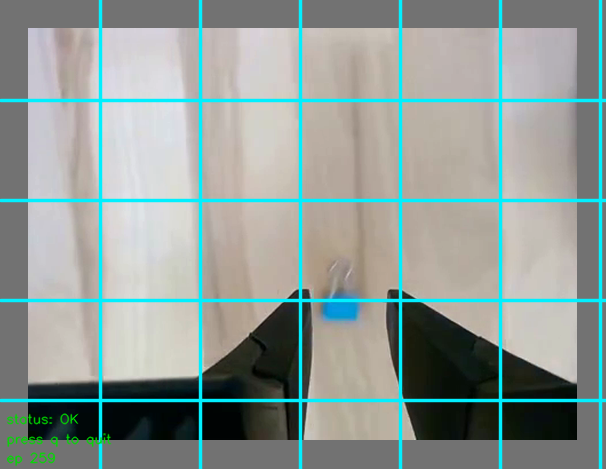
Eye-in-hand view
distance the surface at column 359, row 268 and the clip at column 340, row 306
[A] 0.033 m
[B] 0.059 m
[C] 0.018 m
C
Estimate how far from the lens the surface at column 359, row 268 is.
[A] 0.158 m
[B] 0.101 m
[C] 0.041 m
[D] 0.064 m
A
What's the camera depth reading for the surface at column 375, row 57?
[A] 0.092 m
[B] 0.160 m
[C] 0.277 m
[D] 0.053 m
B
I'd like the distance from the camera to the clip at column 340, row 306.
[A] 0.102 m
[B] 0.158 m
B
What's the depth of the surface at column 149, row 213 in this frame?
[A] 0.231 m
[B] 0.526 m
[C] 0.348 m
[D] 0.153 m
D
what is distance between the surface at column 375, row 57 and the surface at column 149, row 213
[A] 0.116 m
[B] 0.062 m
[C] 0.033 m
A
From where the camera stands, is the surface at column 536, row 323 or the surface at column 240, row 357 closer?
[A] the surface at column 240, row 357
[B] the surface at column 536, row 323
A
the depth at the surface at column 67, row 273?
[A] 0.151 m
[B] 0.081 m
A
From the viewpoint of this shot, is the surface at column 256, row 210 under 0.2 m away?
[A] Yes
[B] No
A
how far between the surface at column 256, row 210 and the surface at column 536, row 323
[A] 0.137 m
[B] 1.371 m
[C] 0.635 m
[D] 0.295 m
A
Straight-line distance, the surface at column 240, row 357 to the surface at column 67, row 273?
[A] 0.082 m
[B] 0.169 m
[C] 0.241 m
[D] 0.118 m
D
